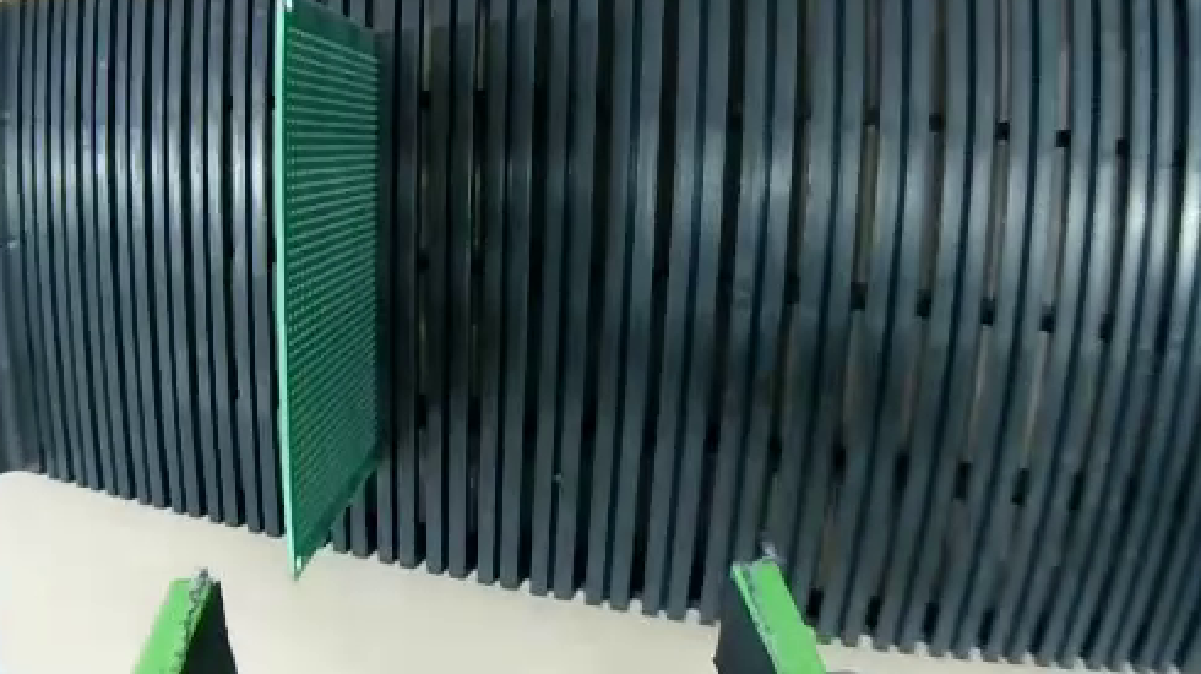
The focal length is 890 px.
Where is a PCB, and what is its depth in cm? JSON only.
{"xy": [329, 307], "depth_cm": 20.2}
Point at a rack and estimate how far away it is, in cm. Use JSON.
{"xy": [729, 285], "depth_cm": 21.0}
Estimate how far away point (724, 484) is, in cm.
21.6
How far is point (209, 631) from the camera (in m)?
0.127
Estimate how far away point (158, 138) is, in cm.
25.7
